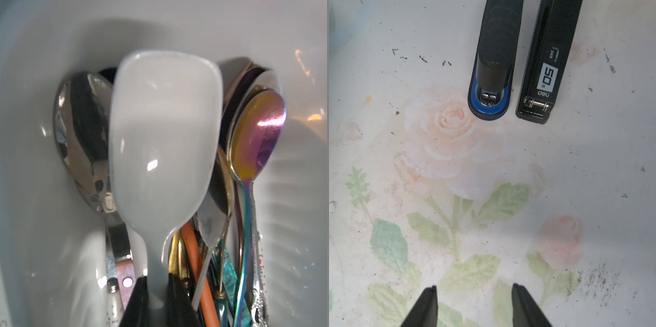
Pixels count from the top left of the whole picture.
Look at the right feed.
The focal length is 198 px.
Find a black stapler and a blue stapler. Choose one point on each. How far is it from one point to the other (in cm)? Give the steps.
Black stapler: at (545, 69), depth: about 16.6 cm
Blue stapler: at (492, 76), depth: about 15.1 cm
Difference in the image plane: about 4.8 cm
Depth difference = 16.6 - 15.1 = 1.5 cm
Straight-line distance = sqrt(difference in the image plane^2 + depth difference^2) = sqrt(4.8^2 + 1.5^2) = 5.0 cm
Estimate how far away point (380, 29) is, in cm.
21.1
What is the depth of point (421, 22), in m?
0.21
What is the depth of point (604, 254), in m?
0.19
